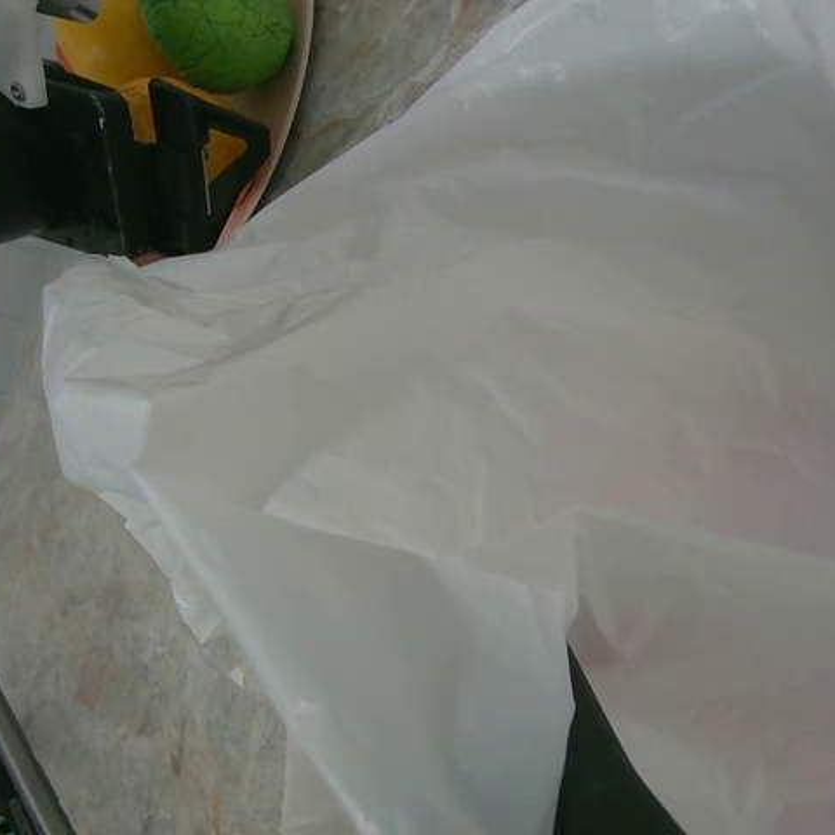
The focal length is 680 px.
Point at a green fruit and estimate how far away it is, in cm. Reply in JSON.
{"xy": [225, 44], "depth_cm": 32.1}
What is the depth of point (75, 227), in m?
0.275
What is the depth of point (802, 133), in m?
0.192
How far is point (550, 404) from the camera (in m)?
0.198
